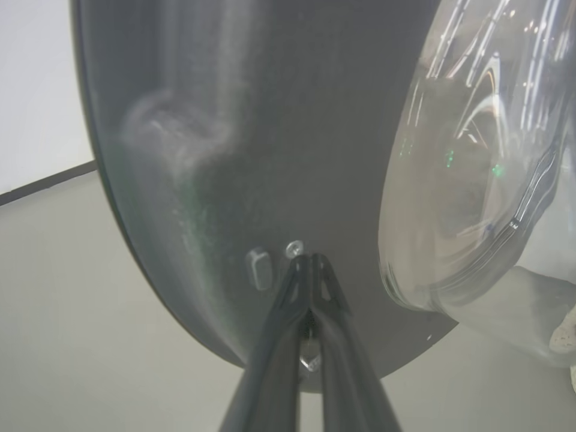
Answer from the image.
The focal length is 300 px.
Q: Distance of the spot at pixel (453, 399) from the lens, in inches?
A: Roughly 17.7 inches from the viewpoint.
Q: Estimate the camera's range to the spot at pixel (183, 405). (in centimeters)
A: The spot at pixel (183, 405) sits about 56.7 centimeters away.
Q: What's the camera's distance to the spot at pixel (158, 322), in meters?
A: 0.672 meters from the camera.
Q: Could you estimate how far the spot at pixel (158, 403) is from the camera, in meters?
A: The spot at pixel (158, 403) sits about 0.577 meters away.
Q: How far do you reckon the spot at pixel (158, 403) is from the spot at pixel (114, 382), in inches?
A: 4.2 inches or so.
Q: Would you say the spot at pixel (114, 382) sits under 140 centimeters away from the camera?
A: yes
